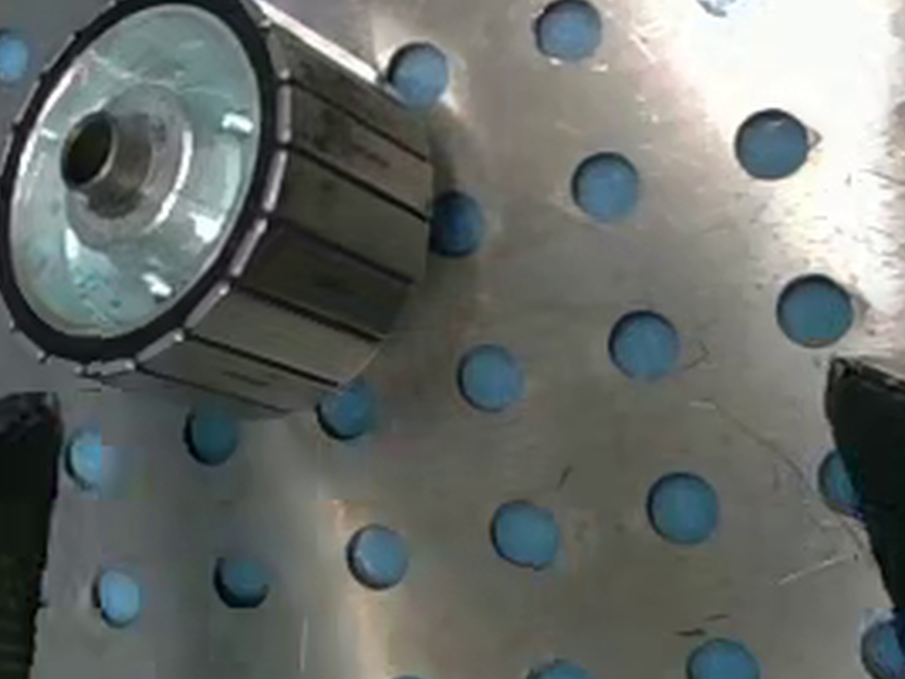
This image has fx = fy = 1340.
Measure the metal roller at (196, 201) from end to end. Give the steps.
Actual span ≈ 5.3 cm
Edge pixels: (24, 108), (401, 313)
Span in the image = sqrt((401 - 24)^2 + (313 - 108)^2) = 429 px
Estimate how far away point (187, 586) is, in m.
0.193
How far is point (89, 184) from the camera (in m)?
0.150
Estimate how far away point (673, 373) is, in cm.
16.6
